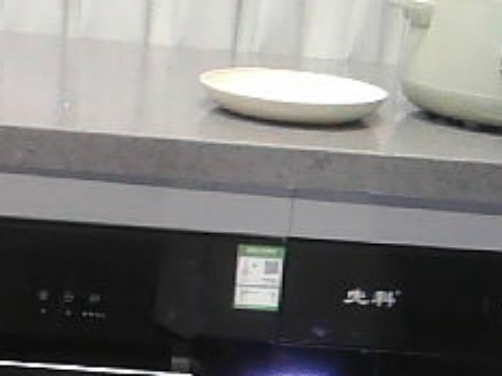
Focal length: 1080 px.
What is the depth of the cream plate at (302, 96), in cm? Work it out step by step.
Real span ≈ 17.4 cm
Opposite edges: (206, 87), (379, 104)
Span in the image = √((379 − 206)² + (104 − 87)²) = 174 px
Distance = focal length × real span ÷ span in the image = 1080 × 17.4 ÷ 174 = 108.0 cm
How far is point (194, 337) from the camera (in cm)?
105.5
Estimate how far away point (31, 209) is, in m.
1.005
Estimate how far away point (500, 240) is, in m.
1.019
